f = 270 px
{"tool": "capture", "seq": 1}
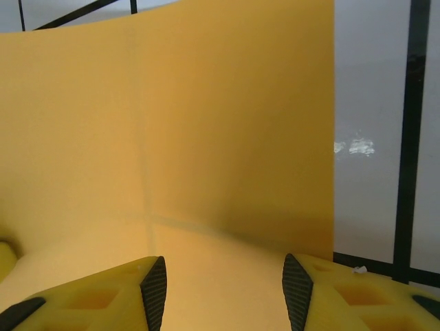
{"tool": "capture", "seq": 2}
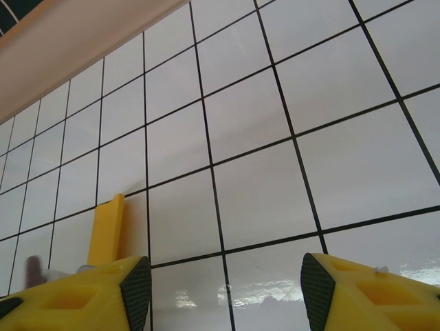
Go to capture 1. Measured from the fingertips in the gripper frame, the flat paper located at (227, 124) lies 1 millimetre to the right, 43 millimetres up and 27 millimetres forward.
